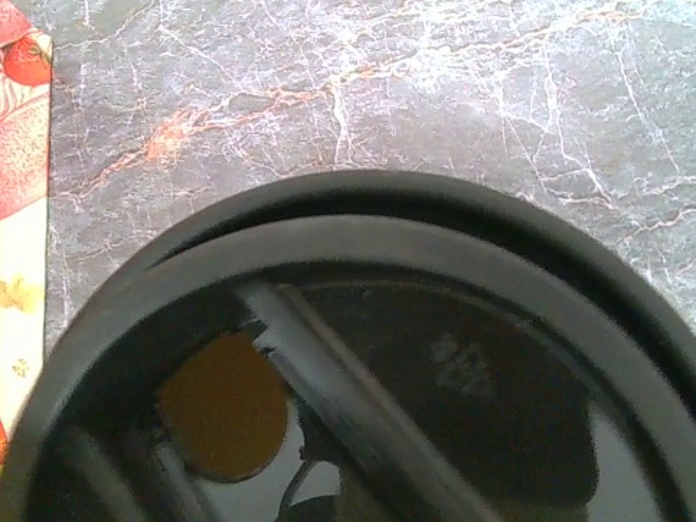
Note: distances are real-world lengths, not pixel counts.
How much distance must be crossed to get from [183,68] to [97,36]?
0.039 meters

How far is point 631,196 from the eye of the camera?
0.173 m

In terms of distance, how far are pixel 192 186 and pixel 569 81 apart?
130 mm

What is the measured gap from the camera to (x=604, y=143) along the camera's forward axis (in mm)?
177

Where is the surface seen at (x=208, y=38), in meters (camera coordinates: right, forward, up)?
(-0.051, 0.205, 0.081)

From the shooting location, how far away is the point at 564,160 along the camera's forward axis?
0.585 feet

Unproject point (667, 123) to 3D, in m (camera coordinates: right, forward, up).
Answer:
(0.101, 0.176, 0.043)

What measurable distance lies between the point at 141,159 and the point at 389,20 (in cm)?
9.9

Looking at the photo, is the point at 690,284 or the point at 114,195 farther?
the point at 114,195

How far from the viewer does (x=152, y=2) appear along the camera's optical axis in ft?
0.696

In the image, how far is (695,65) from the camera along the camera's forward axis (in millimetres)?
178

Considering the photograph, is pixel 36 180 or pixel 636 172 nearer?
pixel 636 172

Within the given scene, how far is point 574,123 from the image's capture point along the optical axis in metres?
0.180

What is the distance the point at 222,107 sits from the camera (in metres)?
0.199

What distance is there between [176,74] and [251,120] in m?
0.035

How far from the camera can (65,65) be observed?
21.2 centimetres
